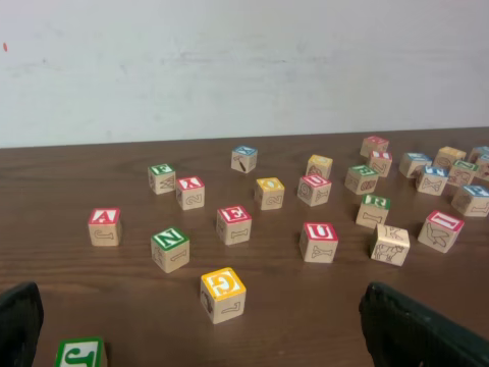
What's the left-right, up-down, front-back correction to get the jaws on the green-edged block seen at (79, 352) in meters? Return JSON. Positive means left and up and forward.
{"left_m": 0.082, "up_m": -0.133, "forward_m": 0.082}
How far would my fingertips travel in a straight line to get to the yellow-faced cube seen at (222, 295) in meters? Return JSON.
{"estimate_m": 0.188}
What's the approach distance from the fingertips to the green-lettered cube seen at (170, 241) in meters? Return JSON.
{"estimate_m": 0.201}
What lateral offset separates the green-lettered cube seen at (170, 241) from the gripper's fingertips in meters? Return JSON. Count left as positive.
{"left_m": 0.028}
